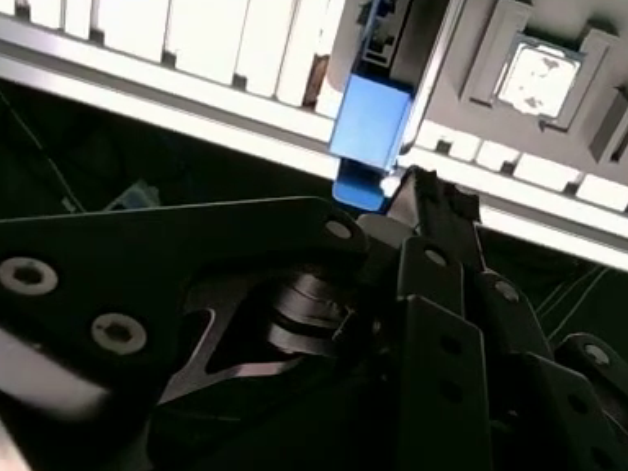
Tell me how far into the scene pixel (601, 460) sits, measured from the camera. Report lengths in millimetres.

81 millimetres

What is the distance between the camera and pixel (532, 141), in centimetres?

34.8 centimetres

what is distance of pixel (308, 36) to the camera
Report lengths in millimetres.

349 millimetres

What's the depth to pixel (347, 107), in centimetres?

19.8 centimetres

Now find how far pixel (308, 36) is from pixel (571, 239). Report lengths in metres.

0.196 metres

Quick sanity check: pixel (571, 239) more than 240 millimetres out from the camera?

yes

